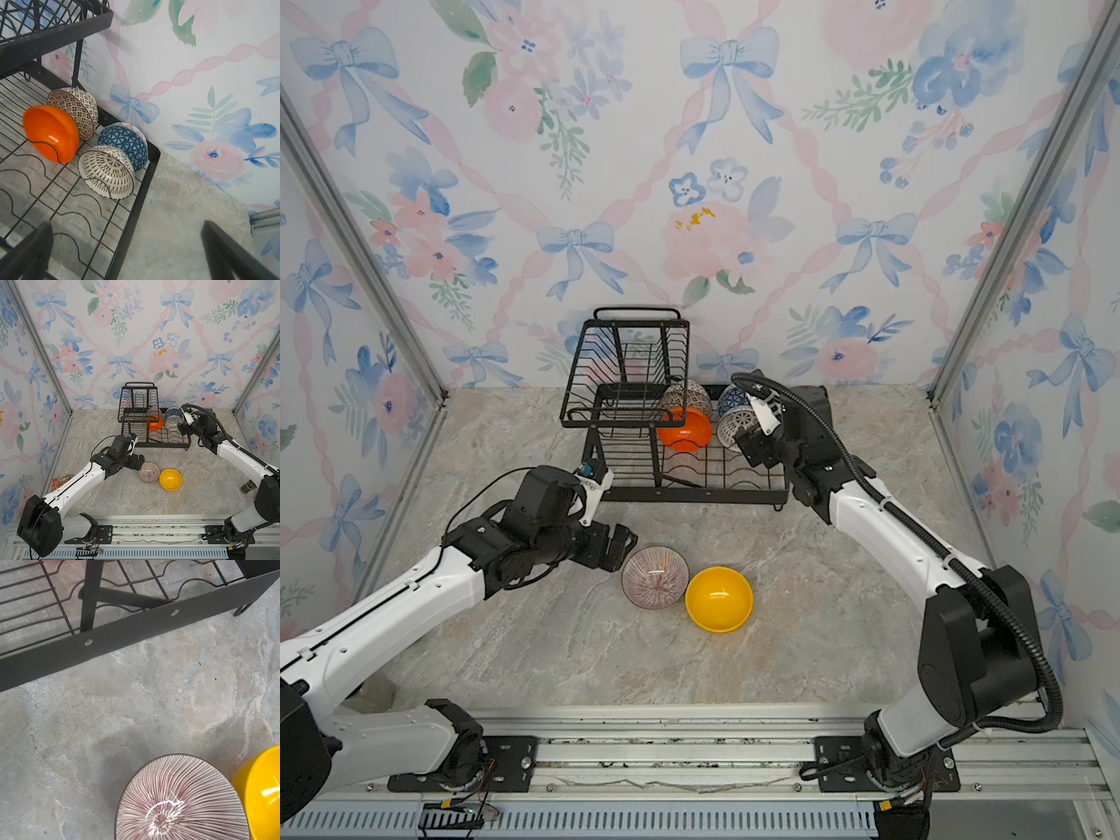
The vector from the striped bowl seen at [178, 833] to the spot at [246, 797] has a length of 7.0 centimetres.
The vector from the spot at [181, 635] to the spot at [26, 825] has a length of 27.4 centimetres.
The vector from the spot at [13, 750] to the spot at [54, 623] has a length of 14.4 centimetres.
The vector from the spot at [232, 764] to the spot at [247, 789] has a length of 7.4 centimetres.
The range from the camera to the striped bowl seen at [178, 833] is 22.6 centimetres.
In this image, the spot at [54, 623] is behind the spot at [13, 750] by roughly 5.4 centimetres.
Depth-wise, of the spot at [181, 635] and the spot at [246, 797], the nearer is the spot at [246, 797].
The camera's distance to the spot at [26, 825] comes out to 20.0 centimetres.
